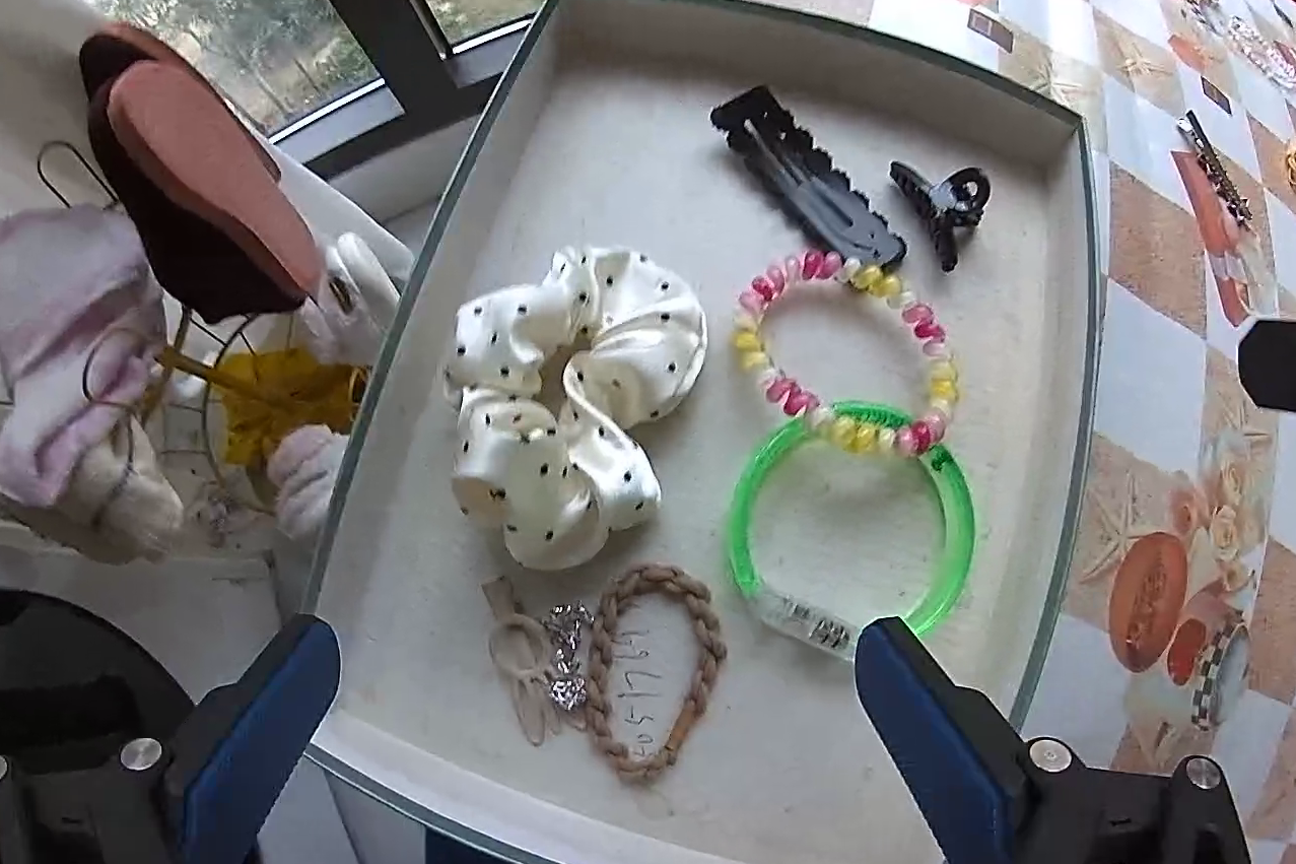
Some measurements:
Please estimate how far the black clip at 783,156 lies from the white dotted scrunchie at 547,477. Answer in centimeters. 14.2 cm
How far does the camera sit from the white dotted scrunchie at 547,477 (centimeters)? 15.0 cm
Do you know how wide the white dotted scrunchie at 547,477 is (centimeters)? 5.6 cm
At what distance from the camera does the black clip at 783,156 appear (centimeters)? 19.8 cm
